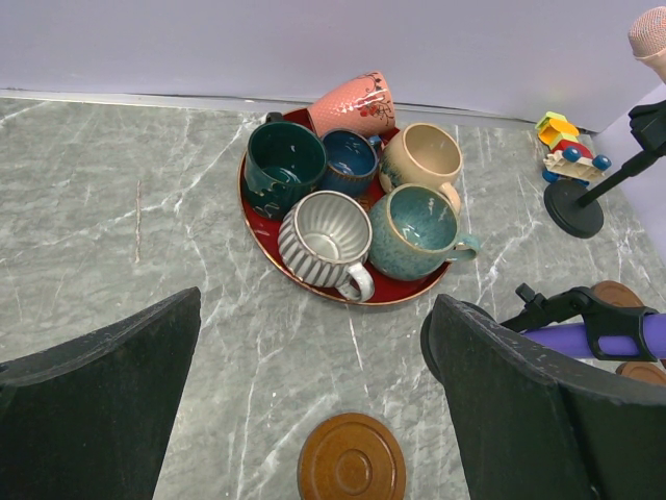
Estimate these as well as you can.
you're the gripper. is the brown coaster at pixel x=350, y=458 less than 7 inches from your fingertips?
No.
Is the target, the teal cup at pixel x=401, y=213, left or right of where the fingers are?
Right.
Lateral shift needed to align the end effector with the red plate at pixel x=391, y=291? No need to be exact.
3 inches right.
how far forward must the claw go to be level with the red plate at pixel x=391, y=291
No need to be exact.
8 inches.
need to line the fingers up with the pink cup at pixel x=359, y=106, which way, left or right?
Right.
how far forward along the gripper's pointing direction is the pink cup at pixel x=359, y=106 relative to the finger tips
No need to be exact.
15 inches.
